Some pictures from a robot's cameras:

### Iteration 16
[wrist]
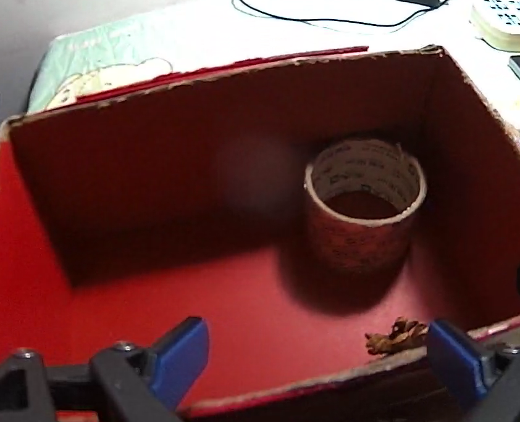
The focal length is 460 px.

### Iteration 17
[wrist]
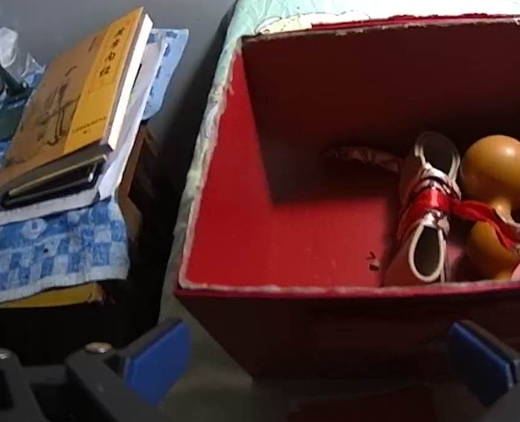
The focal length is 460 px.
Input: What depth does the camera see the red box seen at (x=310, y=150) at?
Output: 36.8 centimetres
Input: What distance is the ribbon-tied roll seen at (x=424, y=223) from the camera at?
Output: 26.9 centimetres
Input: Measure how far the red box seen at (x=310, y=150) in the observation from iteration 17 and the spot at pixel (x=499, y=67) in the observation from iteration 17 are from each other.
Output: 16.2 centimetres
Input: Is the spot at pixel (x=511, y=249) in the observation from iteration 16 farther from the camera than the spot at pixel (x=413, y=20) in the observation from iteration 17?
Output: no
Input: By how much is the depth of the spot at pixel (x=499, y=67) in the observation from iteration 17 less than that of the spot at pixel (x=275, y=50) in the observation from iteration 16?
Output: 22.7 centimetres
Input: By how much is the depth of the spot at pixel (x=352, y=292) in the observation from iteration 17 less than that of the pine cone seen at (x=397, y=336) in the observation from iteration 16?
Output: 7.0 centimetres
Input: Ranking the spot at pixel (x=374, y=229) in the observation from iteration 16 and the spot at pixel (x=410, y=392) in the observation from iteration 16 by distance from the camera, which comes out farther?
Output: the spot at pixel (x=374, y=229) in the observation from iteration 16
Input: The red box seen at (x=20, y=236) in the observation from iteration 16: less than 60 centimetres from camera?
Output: yes
